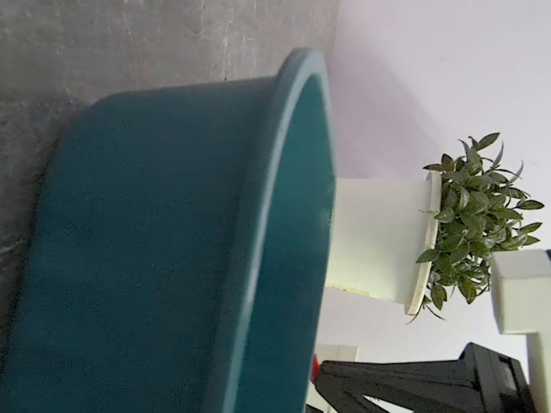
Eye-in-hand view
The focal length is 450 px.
(1) what's the real distance the surface at (x=535, y=226) to the surface at (x=208, y=242)
A rough figure will do.
Solution: 58 centimetres
(2) quick check: the surface at (x=295, y=358) or the surface at (x=59, y=126) closer to cam?
Solution: the surface at (x=59, y=126)
(3) For my depth test, please say which of the surface at (x=535, y=226) and the surface at (x=540, y=181) is the farther object.
Solution: the surface at (x=540, y=181)
(4) Which has the larger depth value, the surface at (x=528, y=88) or the surface at (x=69, y=45)?
Solution: the surface at (x=528, y=88)
(5) Could you work out the distance between the surface at (x=59, y=126) and the surface at (x=69, y=45)? A rough figure will do.
Solution: 2 centimetres
(6) Give the depth of the surface at (x=208, y=242) relative to the camera. A rough figure will do.
Solution: 9 centimetres
